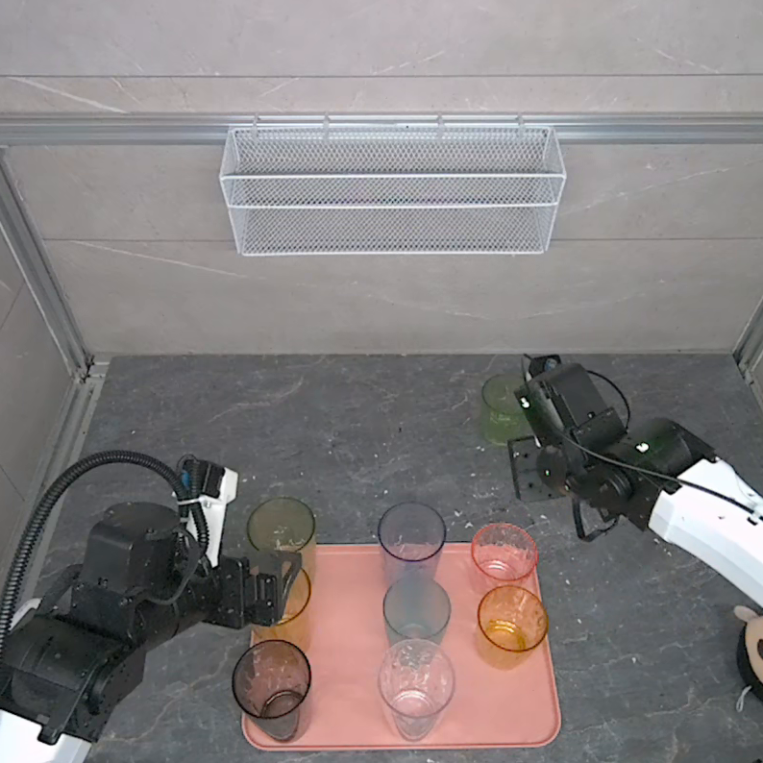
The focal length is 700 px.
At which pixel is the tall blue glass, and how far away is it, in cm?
(412, 533), 88.0 cm
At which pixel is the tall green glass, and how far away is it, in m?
(288, 523), 0.883 m
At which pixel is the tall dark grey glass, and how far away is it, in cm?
(271, 689), 83.3 cm
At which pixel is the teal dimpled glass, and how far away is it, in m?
(416, 608), 0.884 m
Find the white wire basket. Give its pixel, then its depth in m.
(356, 204), 0.957 m
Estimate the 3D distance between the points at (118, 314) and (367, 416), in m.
0.470
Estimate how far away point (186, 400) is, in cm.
117.6
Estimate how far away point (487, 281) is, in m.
1.168
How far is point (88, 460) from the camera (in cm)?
51.8
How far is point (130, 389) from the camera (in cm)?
119.1
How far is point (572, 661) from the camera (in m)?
0.889
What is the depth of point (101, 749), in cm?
82.3
